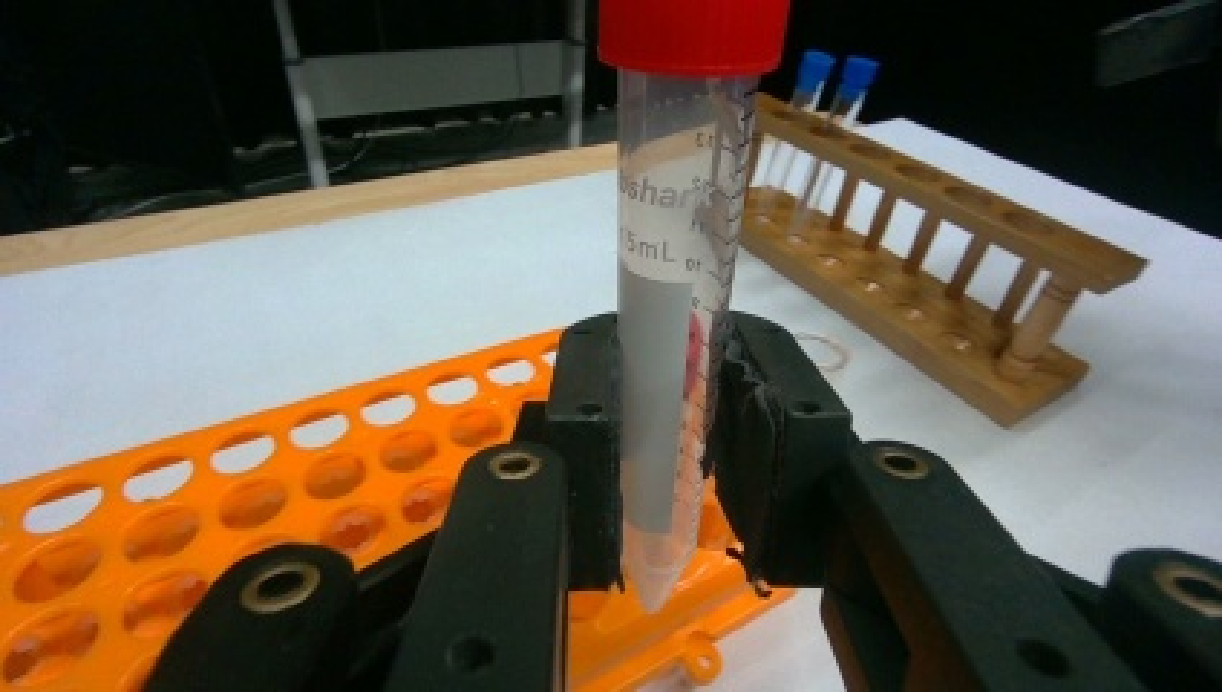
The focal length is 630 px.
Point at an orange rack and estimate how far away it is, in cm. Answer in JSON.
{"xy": [329, 471], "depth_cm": 19.2}
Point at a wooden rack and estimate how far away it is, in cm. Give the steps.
Position in the image: (987, 353)
Opposite edges: (882, 340), (954, 176)
Apparent span = √((954 - 882)² + (340 - 176)²) = 179 px
Physical span ≈ 9.0 cm
Distance = focal length × physical span / apparent span = 630 × 9.0 / 179 = 31.7 cm
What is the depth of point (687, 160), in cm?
6.9
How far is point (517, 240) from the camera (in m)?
0.41
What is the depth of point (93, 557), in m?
0.16
